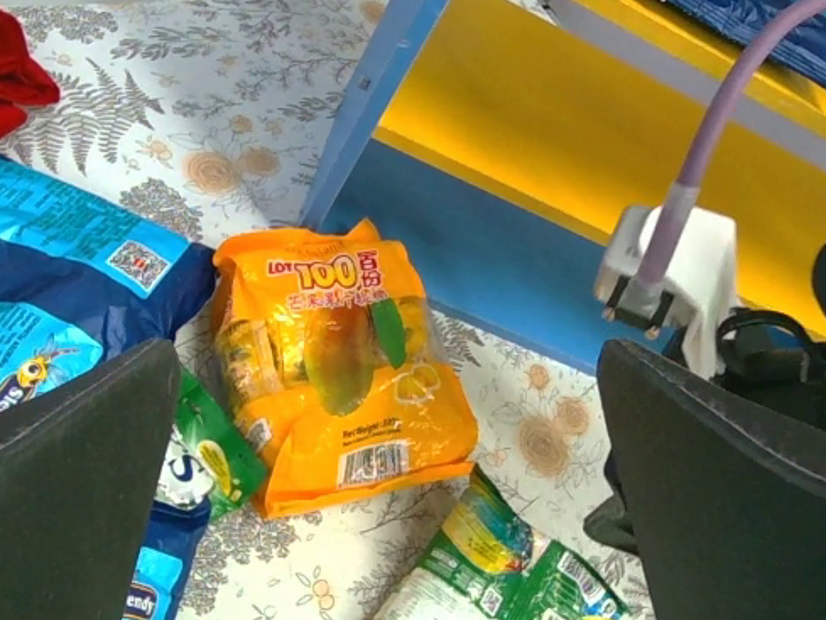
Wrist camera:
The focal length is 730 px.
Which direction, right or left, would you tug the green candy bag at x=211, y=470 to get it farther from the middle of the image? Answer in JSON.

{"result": "left"}

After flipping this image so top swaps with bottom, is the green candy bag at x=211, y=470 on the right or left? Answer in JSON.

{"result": "left"}

